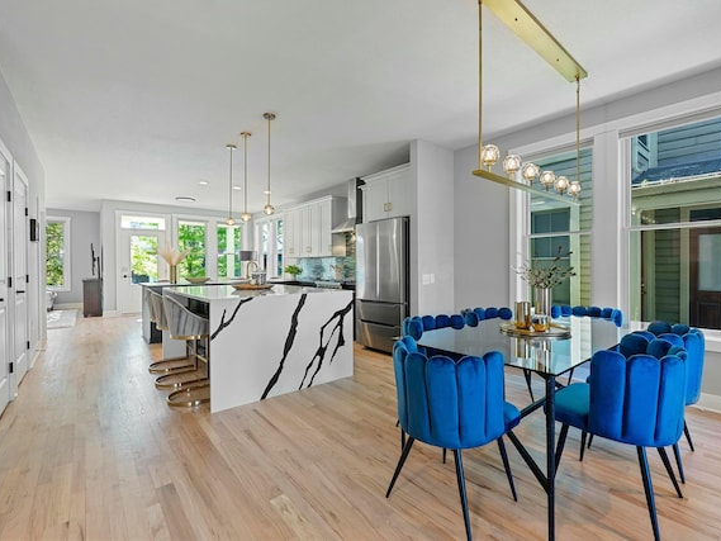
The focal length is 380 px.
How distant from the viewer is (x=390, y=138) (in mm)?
4505

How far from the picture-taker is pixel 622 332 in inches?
94.2

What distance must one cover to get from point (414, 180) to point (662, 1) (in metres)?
2.68

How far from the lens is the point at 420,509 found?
1.82 meters

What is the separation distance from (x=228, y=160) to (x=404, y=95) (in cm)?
306

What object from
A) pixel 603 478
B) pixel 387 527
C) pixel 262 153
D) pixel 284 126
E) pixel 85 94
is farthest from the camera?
pixel 262 153

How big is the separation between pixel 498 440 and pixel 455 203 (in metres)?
3.53

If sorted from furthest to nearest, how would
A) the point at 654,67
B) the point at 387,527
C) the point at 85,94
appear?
the point at 85,94 > the point at 654,67 > the point at 387,527

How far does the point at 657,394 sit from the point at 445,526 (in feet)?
3.55

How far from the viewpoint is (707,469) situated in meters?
2.11

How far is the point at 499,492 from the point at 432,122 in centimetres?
338

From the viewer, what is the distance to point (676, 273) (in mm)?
3198

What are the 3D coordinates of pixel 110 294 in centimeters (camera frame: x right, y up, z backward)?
(-573, -55, -890)

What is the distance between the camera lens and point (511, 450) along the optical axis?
238cm

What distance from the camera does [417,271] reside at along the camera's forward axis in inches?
178

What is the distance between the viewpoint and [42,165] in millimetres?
5796

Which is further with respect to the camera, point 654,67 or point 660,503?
point 654,67

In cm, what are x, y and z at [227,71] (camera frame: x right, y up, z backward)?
(-103, 155, -298)

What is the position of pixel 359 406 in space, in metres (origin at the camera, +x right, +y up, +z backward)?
(-0.01, -1.14, -3.18)

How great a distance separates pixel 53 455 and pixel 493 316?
323cm

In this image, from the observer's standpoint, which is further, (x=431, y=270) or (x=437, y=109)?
(x=431, y=270)

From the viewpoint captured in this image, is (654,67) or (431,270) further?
(431,270)

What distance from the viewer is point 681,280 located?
125 inches
